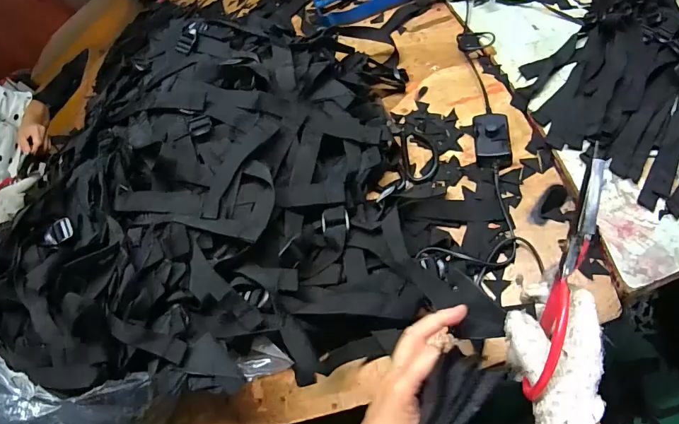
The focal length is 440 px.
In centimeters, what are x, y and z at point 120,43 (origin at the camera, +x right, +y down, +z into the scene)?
(-64.9, -53.6, 114.0)

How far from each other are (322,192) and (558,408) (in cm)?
37.7

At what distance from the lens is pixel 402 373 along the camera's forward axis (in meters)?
0.325

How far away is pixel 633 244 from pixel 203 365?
521mm

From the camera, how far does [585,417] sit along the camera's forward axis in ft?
0.913

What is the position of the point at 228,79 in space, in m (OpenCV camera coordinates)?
(-0.156, -0.195, 0.594)

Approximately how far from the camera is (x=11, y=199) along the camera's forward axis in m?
0.837

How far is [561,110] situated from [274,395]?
1.791 feet

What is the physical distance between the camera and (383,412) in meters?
0.319

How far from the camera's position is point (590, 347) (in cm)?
29.6

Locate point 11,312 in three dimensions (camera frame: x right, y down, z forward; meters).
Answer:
(-0.416, 0.109, 0.429)

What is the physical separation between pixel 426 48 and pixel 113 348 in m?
0.644

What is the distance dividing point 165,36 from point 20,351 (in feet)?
1.797

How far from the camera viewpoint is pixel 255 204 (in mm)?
502

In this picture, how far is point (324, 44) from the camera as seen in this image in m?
0.615

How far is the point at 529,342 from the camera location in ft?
1.024

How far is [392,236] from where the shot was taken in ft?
1.643
